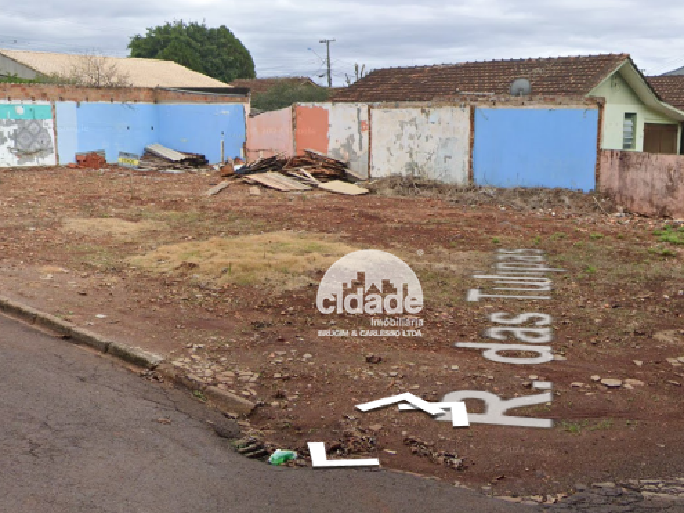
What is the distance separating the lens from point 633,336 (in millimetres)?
8171

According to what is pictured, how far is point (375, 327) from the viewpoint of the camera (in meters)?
8.43

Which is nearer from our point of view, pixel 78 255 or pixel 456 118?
pixel 78 255

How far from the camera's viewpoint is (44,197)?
19.1 m

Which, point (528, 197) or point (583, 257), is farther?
point (528, 197)

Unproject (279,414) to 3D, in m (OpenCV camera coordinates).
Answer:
(-0.45, 1.16, 6.08)

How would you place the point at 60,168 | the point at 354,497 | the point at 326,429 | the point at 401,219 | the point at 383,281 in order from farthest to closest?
the point at 60,168
the point at 401,219
the point at 383,281
the point at 326,429
the point at 354,497

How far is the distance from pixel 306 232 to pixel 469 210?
5858 mm

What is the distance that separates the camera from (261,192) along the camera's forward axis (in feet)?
68.0

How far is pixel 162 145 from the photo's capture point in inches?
1127

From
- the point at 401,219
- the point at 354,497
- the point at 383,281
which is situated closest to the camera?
the point at 354,497

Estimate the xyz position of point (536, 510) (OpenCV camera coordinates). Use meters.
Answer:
(1.10, 1.43, 4.56)

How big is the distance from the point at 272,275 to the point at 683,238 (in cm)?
853

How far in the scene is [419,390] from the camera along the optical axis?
21.5 feet

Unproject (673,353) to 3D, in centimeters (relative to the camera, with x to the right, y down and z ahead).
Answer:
(312, 91, 764)

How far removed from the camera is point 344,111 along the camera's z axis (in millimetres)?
24423

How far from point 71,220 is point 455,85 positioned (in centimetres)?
1603

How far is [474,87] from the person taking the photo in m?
26.9

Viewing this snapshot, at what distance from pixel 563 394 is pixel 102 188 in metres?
16.9

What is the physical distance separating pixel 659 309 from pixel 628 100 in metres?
16.6

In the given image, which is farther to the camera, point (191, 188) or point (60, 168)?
point (60, 168)

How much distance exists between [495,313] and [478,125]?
1310 centimetres

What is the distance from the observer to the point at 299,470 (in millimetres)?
5088
